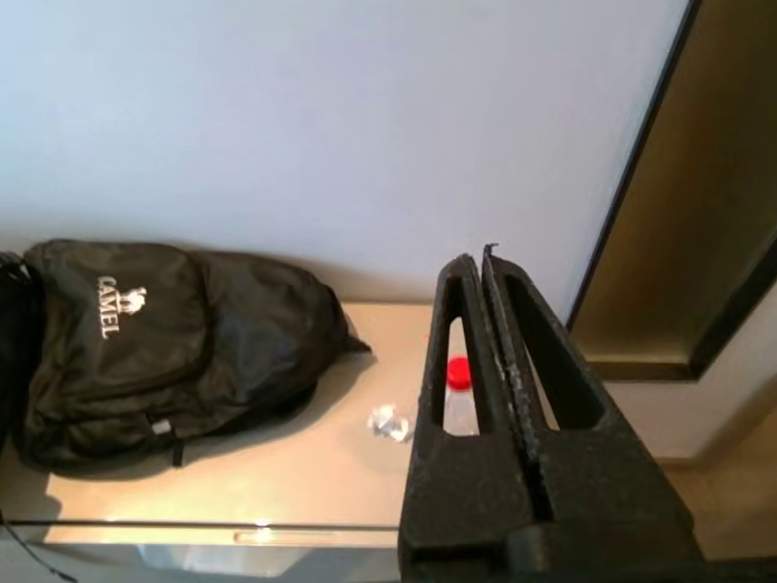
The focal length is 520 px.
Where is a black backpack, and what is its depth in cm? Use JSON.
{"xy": [197, 337], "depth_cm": 66.8}
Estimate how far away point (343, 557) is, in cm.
62.2
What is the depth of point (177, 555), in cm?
61.5
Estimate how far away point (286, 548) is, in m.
0.601
